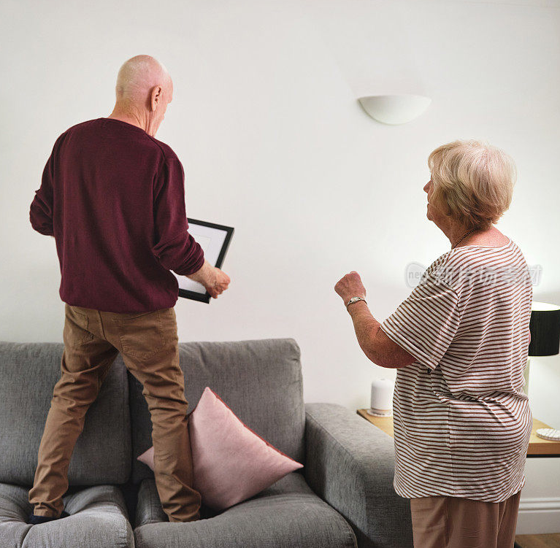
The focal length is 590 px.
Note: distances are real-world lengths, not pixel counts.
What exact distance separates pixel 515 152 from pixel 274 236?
3.82 ft

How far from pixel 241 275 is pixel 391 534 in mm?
1189

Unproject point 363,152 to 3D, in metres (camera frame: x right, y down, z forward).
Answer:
(0.36, -0.53, 2.59)

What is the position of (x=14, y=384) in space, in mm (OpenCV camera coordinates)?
(-920, 382, 2051)

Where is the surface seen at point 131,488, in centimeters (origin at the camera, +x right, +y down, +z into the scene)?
(-54, 78, 214)

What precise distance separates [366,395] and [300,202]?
91 centimetres

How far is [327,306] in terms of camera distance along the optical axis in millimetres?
2599

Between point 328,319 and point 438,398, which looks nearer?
point 438,398

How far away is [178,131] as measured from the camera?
7.96ft

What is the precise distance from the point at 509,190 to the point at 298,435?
1.27m

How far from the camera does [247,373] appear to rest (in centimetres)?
223

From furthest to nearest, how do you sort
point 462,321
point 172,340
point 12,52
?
point 12,52, point 172,340, point 462,321

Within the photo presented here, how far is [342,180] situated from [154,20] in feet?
3.29

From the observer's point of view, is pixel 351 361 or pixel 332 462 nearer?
pixel 332 462

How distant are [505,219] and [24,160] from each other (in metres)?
2.07

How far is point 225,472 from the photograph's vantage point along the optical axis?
194cm

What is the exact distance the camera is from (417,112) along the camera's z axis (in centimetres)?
255

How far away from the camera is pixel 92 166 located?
180 centimetres

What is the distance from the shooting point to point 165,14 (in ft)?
7.77

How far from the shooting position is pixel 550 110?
270 cm

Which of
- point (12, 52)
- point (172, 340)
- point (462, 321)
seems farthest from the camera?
point (12, 52)

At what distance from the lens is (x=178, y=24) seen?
2383 millimetres
